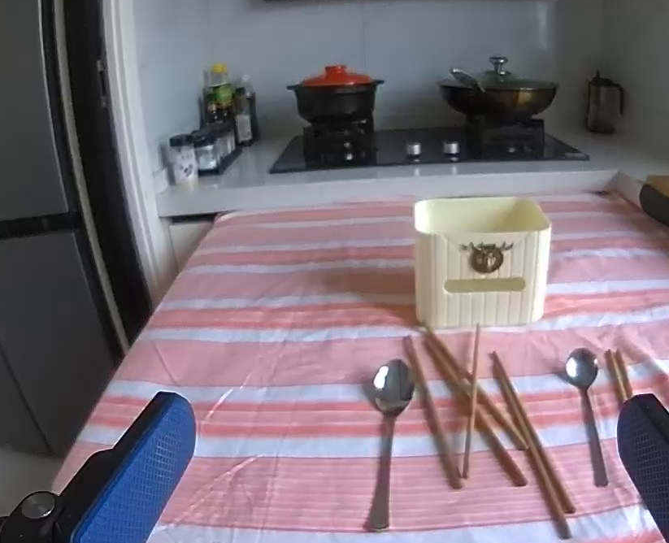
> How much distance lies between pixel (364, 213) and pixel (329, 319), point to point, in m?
0.383 metres.
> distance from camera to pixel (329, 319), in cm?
63.1 centimetres.
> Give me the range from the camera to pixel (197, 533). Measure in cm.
34.9 centimetres.
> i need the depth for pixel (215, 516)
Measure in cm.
36.6 centimetres.
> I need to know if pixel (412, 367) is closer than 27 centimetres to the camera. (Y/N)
N.
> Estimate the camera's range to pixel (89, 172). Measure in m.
0.950 metres.
